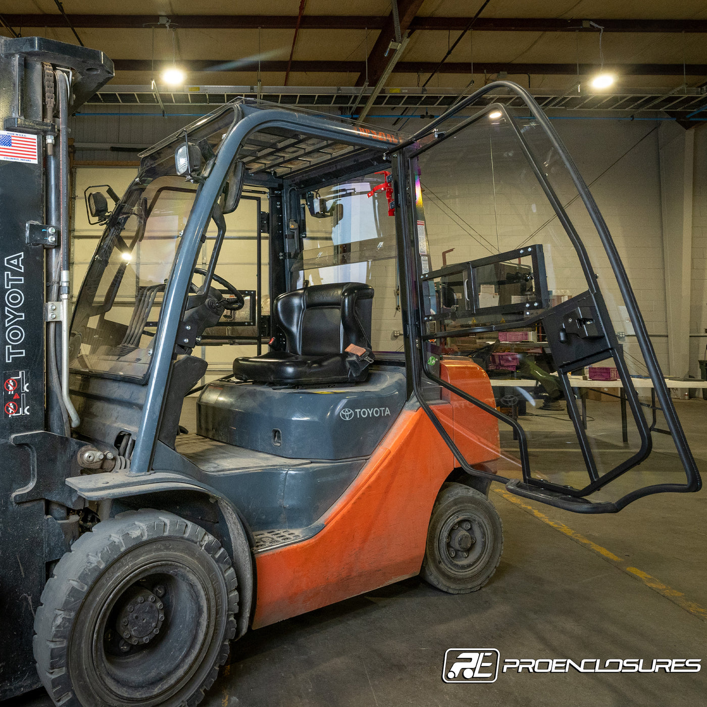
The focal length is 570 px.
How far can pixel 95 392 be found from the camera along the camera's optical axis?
283cm

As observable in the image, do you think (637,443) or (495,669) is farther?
(495,669)

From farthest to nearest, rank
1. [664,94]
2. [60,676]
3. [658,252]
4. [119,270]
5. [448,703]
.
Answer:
[658,252], [664,94], [119,270], [448,703], [60,676]

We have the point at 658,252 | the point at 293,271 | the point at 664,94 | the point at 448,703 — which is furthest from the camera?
the point at 658,252

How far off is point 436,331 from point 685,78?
11.4 meters

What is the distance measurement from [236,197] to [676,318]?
1396cm

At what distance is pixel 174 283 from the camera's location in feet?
7.86

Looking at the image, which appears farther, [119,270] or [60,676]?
[119,270]

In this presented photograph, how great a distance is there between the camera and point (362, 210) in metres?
3.50

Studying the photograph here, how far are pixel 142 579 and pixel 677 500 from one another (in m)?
5.41

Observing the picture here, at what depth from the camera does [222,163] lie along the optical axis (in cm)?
247

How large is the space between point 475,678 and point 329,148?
288cm

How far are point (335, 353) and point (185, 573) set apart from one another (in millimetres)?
1509

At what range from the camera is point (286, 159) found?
3.53 metres

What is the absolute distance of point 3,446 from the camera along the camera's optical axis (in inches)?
84.4

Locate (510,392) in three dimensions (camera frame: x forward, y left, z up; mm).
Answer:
(3070, -842, -208)

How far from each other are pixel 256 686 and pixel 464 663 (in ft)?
3.22

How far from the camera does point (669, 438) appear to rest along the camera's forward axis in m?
2.11

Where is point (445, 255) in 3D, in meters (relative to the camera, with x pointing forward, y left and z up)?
(3.18, -0.51, 0.55)

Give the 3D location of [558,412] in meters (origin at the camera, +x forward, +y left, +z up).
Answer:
(2.62, -0.94, -0.27)

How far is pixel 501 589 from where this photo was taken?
364cm

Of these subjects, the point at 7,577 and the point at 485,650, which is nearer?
the point at 7,577

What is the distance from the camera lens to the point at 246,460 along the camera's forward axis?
112 inches
